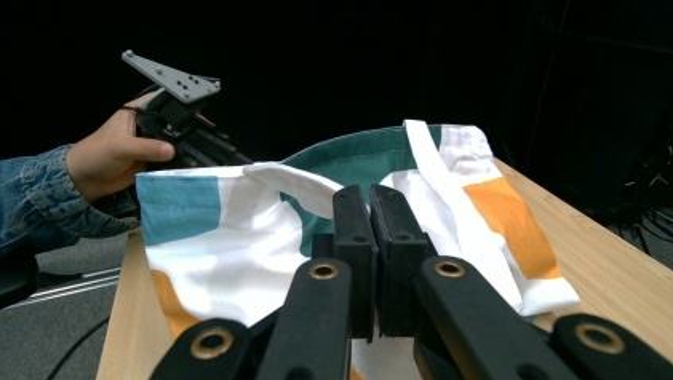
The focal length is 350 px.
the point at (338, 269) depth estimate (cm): 7.0
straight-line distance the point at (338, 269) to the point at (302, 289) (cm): 0.9
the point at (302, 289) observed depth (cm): 6.4
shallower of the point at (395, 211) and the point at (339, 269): point at (339, 269)
